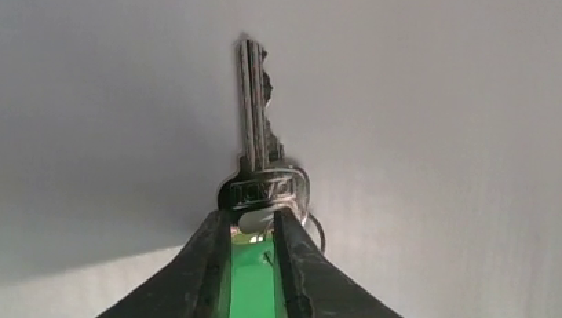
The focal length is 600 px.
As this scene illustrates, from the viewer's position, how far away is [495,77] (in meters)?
0.173

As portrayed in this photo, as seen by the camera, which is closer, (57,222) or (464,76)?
(57,222)

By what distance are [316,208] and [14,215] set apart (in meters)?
0.077

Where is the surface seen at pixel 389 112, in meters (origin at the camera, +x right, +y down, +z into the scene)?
(0.029, -0.013, 0.162)

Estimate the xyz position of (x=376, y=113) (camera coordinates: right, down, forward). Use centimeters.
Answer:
(2.6, -1.2, 16.1)

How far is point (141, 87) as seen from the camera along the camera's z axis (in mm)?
133

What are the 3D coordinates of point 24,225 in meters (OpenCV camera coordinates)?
(-0.059, 0.015, 0.133)

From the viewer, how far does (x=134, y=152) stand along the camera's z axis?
0.138 meters

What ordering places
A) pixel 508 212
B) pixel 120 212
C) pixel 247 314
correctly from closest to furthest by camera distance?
1. pixel 120 212
2. pixel 247 314
3. pixel 508 212

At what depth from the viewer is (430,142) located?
0.172 metres

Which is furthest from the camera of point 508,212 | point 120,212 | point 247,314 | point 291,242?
point 508,212

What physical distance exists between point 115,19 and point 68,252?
5.6 centimetres

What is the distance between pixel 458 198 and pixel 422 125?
30 mm

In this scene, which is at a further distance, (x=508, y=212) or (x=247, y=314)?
(x=508, y=212)

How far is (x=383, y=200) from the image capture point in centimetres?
17.2

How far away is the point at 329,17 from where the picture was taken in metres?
0.146

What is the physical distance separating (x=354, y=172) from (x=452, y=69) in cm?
3.9

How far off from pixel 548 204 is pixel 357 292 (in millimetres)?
131

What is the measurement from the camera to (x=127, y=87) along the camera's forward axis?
0.132 meters

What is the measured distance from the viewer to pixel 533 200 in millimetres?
197

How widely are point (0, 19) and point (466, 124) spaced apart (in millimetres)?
126

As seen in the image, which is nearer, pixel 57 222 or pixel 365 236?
pixel 57 222

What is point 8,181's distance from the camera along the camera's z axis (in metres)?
0.128
